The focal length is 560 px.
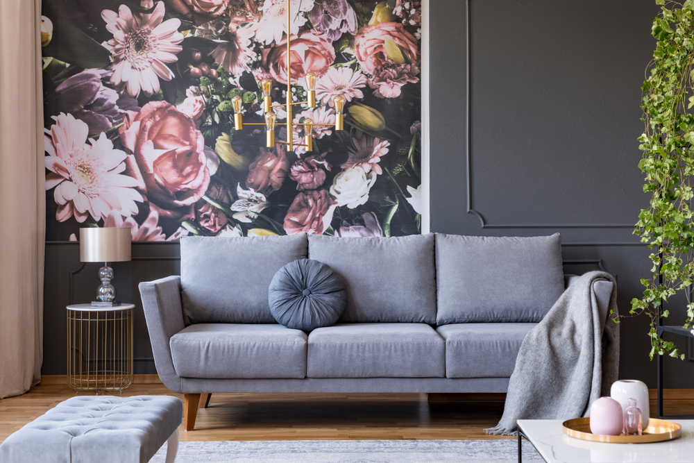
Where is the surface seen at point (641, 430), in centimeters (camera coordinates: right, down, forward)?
(79, 54, 152)

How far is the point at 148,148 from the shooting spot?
12.3ft

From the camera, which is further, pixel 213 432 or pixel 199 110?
pixel 199 110

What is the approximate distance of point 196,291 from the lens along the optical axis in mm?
3143

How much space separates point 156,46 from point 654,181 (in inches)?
121

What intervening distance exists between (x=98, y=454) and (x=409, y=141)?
9.02ft

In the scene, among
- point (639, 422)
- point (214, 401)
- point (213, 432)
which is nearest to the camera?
point (639, 422)

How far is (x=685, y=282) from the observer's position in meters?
1.98

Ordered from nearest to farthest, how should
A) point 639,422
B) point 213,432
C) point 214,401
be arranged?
1. point 639,422
2. point 213,432
3. point 214,401

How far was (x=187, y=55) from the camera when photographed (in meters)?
3.74

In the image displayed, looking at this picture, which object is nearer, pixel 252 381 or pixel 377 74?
pixel 252 381

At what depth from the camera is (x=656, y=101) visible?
85.7 inches

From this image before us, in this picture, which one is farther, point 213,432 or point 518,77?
point 518,77

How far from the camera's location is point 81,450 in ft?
5.23

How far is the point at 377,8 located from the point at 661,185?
2.28 m

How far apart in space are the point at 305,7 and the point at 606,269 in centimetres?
259

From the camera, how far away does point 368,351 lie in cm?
270

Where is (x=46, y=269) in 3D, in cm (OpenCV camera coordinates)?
(-196, 25, 367)

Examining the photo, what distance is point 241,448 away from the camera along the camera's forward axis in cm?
247

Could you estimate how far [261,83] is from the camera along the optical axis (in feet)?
12.2

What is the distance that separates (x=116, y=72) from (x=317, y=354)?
2.37m

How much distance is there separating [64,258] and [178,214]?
78cm

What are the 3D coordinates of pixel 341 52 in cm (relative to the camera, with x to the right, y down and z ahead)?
(-4, -119, 376)
